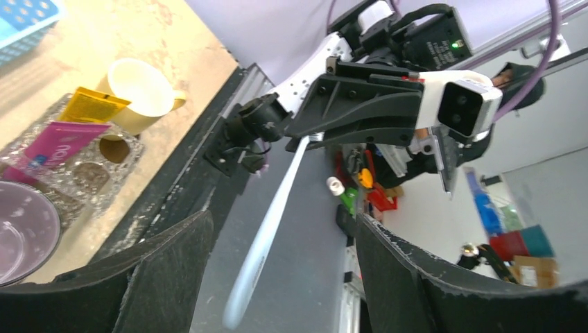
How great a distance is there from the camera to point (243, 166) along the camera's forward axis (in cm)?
65.1

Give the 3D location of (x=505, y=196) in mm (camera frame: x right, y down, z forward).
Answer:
(1849, 256, 2633)

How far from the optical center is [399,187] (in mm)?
3165

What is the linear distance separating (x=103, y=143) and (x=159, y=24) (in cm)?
39.5

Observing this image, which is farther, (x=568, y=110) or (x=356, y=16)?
(x=568, y=110)

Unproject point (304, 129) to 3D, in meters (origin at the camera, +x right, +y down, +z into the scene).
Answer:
(0.005, -0.032, 0.252)

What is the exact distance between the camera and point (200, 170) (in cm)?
55.9

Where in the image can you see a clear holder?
(96,180)

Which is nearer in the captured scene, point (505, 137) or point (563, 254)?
point (563, 254)

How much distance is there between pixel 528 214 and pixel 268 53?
2651 mm

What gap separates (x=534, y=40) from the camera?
667 millimetres

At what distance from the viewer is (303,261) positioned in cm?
69.3

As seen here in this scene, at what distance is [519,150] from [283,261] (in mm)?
2728

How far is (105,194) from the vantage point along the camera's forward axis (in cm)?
31.4

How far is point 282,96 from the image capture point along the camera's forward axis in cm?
57.0

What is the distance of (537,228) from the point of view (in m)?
2.258

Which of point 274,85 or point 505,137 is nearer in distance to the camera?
point 274,85

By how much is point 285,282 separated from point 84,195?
1.410ft
